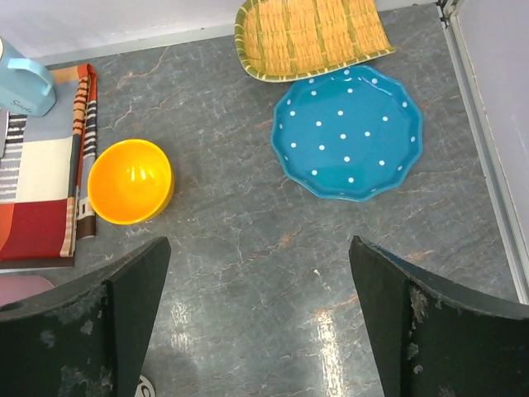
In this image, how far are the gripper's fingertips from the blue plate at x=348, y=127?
337 millimeters

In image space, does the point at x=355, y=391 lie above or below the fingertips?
below

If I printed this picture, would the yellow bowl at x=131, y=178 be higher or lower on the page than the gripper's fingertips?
higher

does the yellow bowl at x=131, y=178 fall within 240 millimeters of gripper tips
no

